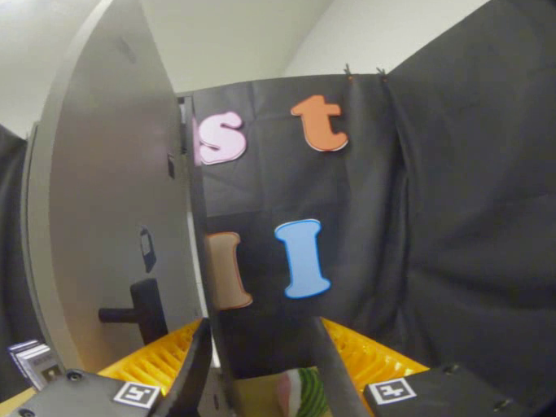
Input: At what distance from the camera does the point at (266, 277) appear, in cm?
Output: 87.5
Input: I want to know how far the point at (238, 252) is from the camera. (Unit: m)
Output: 0.890
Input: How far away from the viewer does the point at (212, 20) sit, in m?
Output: 1.317
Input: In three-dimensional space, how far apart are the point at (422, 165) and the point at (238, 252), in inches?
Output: 27.4
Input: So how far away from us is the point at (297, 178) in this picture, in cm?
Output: 90.3
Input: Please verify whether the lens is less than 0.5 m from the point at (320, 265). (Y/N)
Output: N
